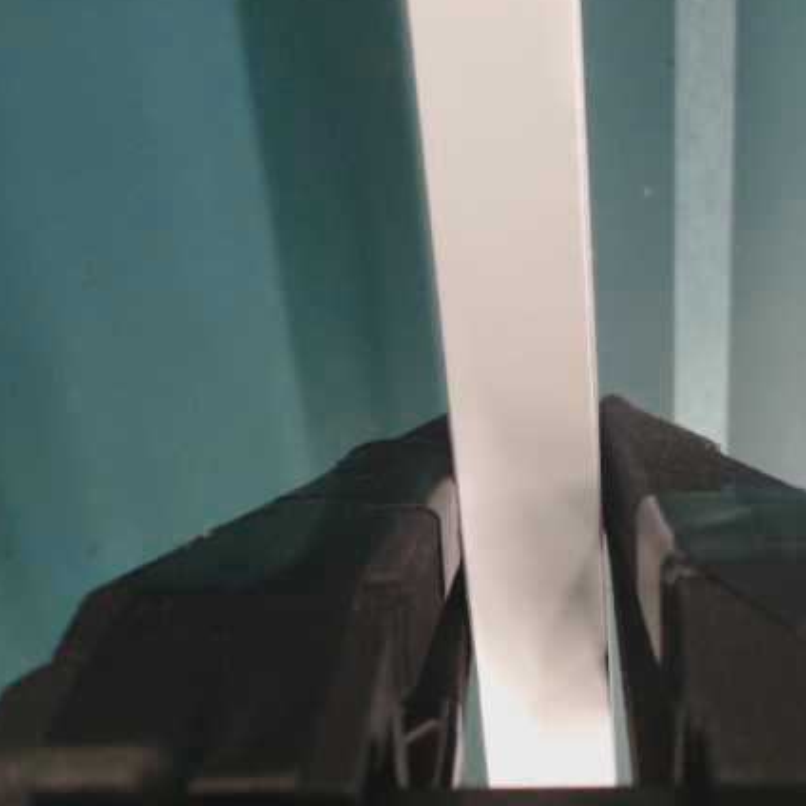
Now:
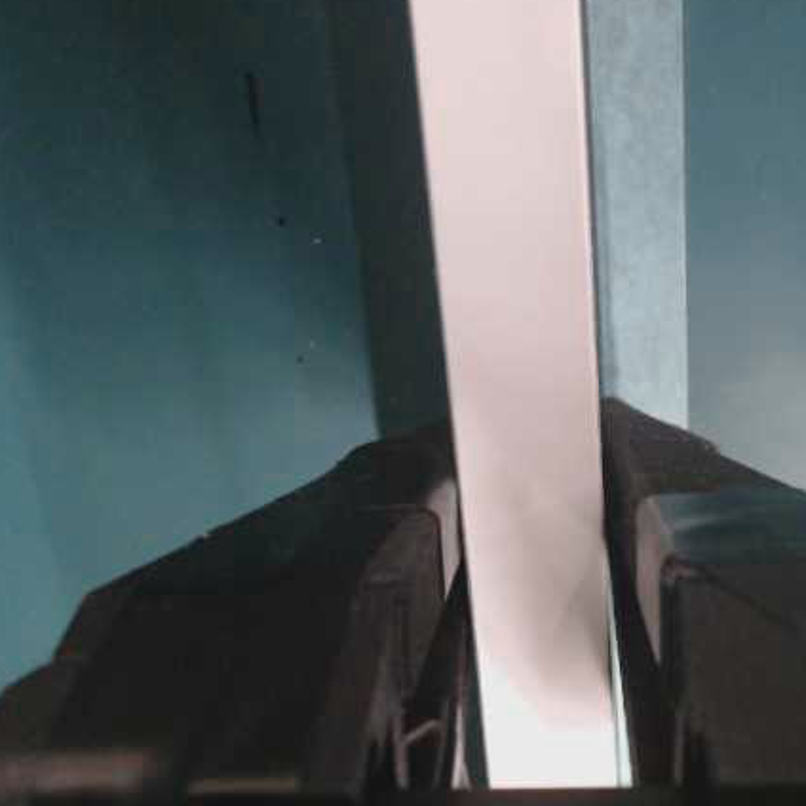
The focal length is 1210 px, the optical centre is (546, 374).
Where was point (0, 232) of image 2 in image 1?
[281, 82]
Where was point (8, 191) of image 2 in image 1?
[289, 54]
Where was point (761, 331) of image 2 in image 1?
[779, 157]
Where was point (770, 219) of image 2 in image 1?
[787, 80]
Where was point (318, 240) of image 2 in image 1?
hidden
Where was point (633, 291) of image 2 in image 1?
[697, 128]
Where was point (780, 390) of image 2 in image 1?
[791, 199]
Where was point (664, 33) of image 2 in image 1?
out of view
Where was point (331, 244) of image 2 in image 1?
hidden
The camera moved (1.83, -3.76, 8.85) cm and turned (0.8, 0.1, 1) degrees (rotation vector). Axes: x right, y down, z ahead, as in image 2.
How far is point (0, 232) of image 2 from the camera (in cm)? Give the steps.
Same point in image 1: (281, 82)
Lens distortion: small
With the camera's turn undone = (281, 82) rotated by (-0.8, -0.1, -1) degrees = (275, 104)
Parallax in x = 275 − 0 = 275 px
Pixels from centre = 275 − 546 = -271 px
Depth = (focal length × move right − pixels from centre × move ahead) / parallax = (1210 × 1.83 − (-271) × 8.85) / 275 = (2214.3 − (-2398.35)) / 275 = 4612.65 / 275 = 16.8 cm
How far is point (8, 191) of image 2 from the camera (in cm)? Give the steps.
Same point in image 1: (289, 54)
Lens distortion: small
With the camera's turn undone = (289, 54) rotated by (-0.8, -0.1, -1) degrees = (282, 76)
Parallax in x = 282 − 8 = 274 px
Pixels from centre = 282 − 546 = -264 px
Depth = (focal length × move right − pixels from centre × move ahead) / parallax = (1210 × 1.83 − (-264) × 8.85) / 274 = (2214.3 − (-2336.4)) / 274 = 4550.7 / 274 = 16.6 cm
